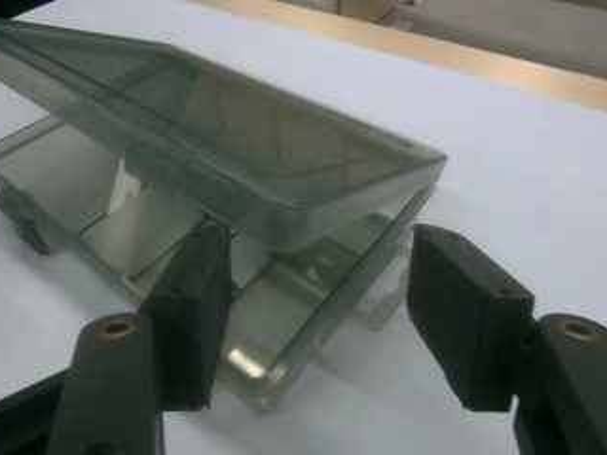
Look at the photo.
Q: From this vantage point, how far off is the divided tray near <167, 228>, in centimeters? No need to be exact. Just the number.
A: 20
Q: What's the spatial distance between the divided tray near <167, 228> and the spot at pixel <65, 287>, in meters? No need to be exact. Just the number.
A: 0.06
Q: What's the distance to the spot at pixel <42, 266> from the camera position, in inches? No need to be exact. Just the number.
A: 8
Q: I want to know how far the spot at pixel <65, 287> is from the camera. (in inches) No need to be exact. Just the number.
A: 8
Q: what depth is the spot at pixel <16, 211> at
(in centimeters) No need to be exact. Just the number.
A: 19
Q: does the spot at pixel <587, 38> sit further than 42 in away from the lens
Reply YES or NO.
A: YES
